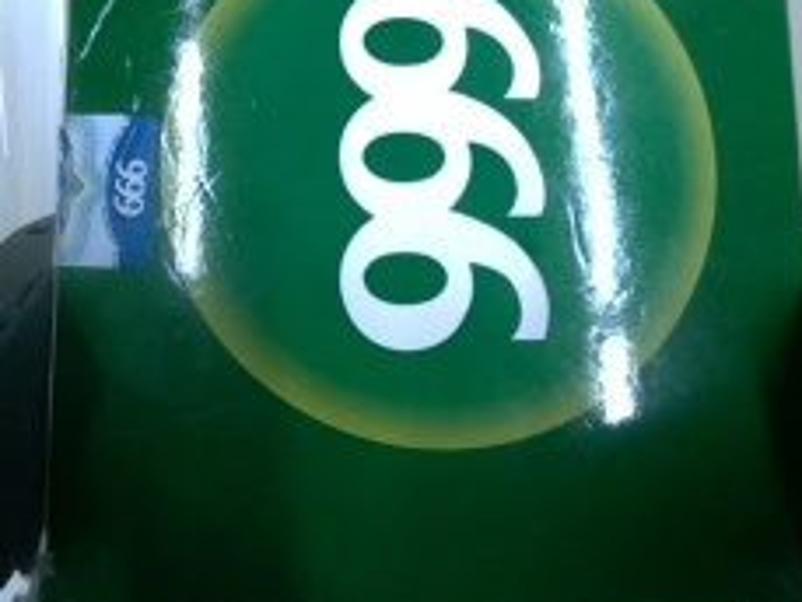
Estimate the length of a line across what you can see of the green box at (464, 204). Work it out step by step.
Real size ~ 7.5 cm
Edges: (64, 204), (800, 204)
Size in the image = 800 - 64 = 736 px
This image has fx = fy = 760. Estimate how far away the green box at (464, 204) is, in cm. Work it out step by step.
Depth = focal length * real size / size in the image = 760 * 7.5 / 736 = 7.7 cm
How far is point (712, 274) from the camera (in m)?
0.08
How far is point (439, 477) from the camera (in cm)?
7.5
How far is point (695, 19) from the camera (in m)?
0.08
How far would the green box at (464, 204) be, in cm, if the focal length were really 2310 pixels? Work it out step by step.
Depth = focal length * real size / size in the image = 2310 * 7.5 / 736 = 23.5 cm
